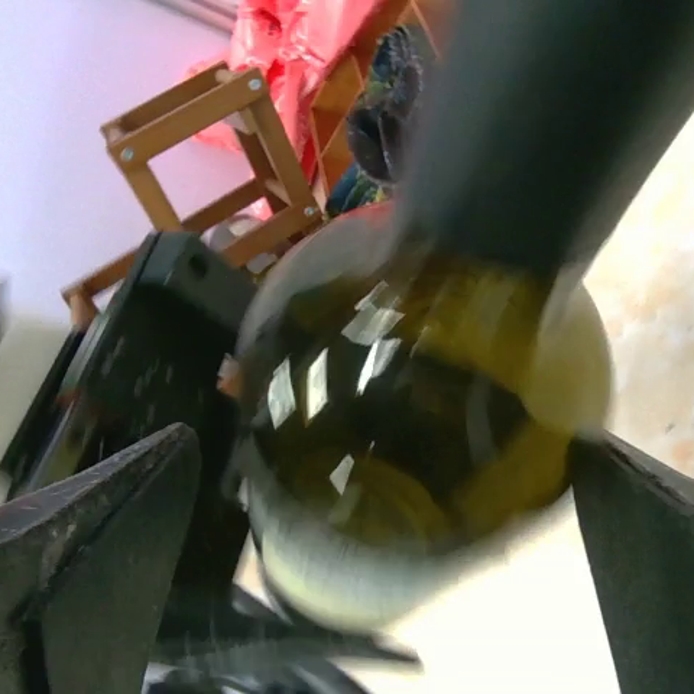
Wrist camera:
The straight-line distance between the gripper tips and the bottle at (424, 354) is 0.040 meters.
